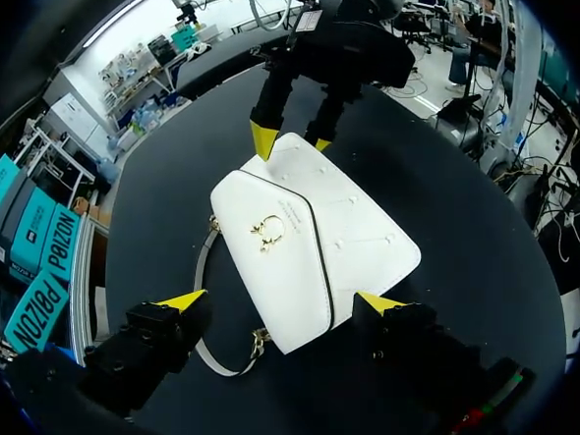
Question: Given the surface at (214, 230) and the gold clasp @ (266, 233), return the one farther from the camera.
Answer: surface at (214, 230)

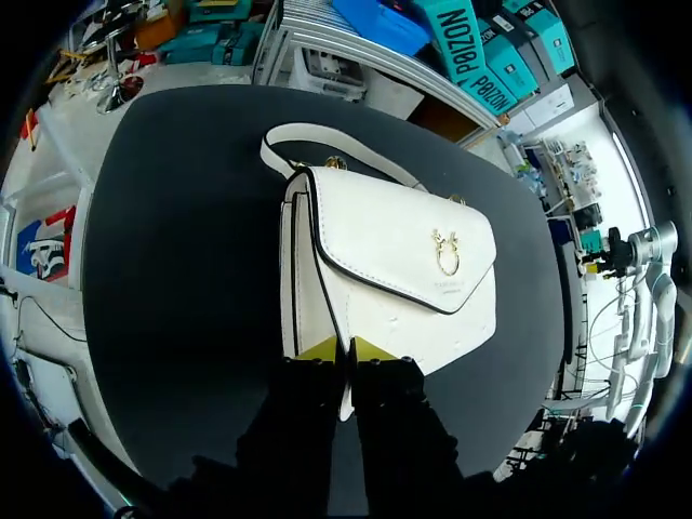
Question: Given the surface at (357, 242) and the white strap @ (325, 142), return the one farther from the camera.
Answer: white strap @ (325, 142)

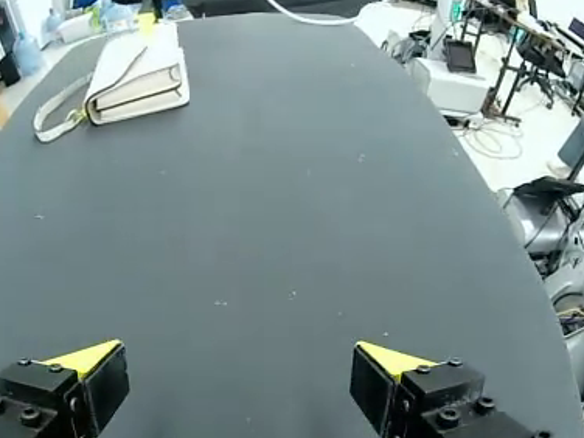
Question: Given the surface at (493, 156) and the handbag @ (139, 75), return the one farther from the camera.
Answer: surface at (493, 156)

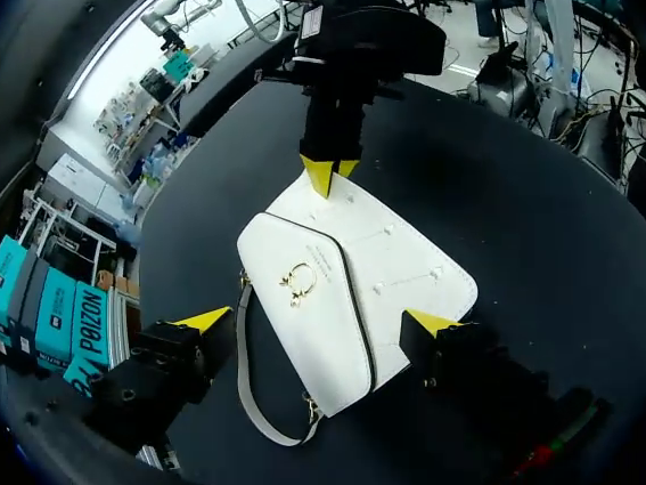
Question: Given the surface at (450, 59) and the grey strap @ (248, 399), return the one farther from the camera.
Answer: surface at (450, 59)

